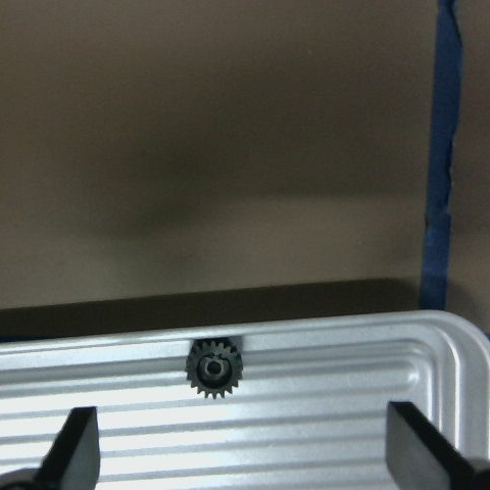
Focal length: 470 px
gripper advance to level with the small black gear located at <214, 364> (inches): 0.8
